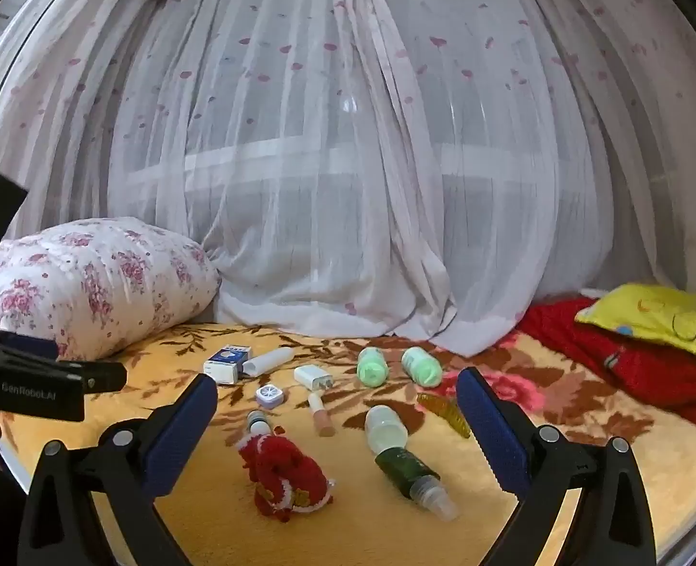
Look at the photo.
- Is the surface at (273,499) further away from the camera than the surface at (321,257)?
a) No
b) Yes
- a) No
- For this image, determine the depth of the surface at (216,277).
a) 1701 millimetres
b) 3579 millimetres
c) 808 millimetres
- c) 808 millimetres
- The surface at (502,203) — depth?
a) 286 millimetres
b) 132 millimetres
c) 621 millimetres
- c) 621 millimetres
